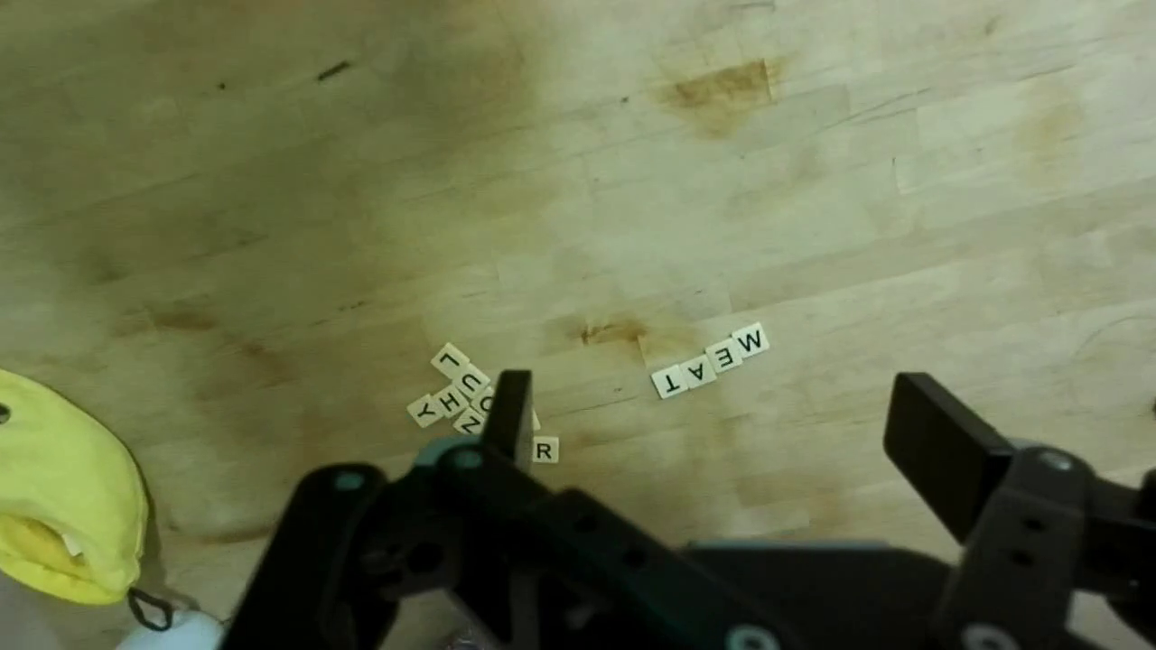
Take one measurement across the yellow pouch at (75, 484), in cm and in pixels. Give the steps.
Physical span ≈ 13.3 cm
Endpoints: (75, 405), (75, 602)
Span in the image = 602 - 405 = 197 px
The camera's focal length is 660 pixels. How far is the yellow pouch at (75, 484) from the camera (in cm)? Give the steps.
Distance from the camera = focal length × physical span / span in the image = 660 × 13.3 / 197 = 44.6 cm
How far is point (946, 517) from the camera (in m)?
0.14
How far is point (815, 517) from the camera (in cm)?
45.0
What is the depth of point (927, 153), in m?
0.37
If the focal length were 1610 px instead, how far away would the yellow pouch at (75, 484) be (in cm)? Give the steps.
Distance from the camera = focal length × physical span / span in the image = 1610 × 13.3 / 197 = 108.7 cm
